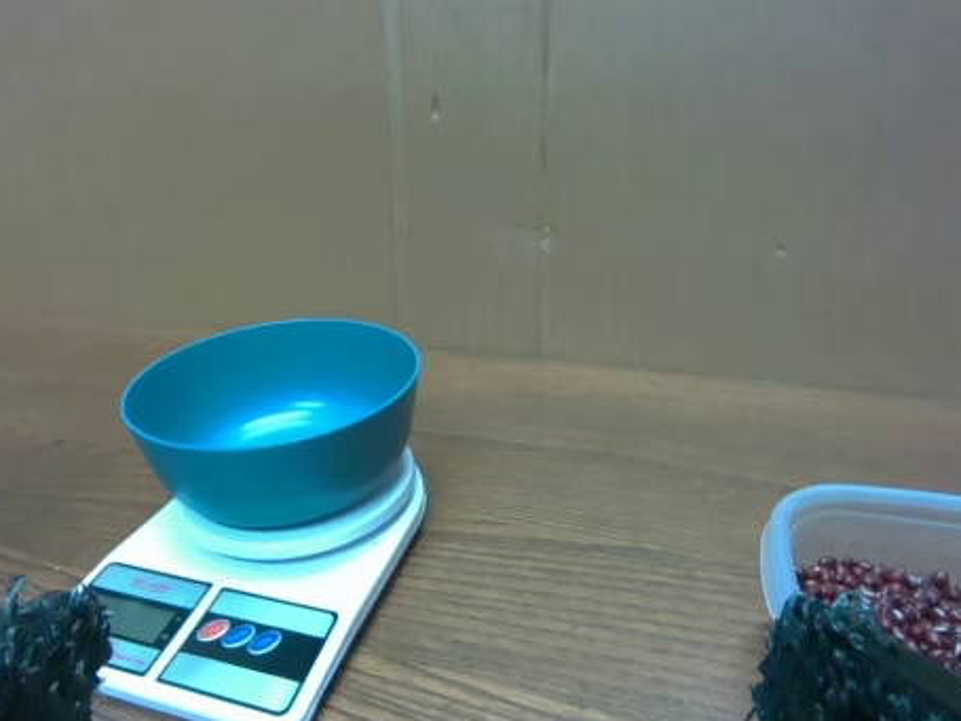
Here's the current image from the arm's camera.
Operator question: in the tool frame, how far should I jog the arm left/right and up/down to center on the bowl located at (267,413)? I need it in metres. The in-plane displacement from the gripper axis to the bowl located at (267,413) amounts to 0.121 m to the left and 0.143 m down.
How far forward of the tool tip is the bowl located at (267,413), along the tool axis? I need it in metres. 0.338 m ahead.
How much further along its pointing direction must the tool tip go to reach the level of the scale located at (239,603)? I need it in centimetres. 19.0 cm forward.
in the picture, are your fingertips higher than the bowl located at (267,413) No.
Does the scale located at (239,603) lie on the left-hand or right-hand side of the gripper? Left, that's it.
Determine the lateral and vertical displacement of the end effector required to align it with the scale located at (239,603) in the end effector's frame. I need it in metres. Shift 0.102 m to the left and 0.172 m down.
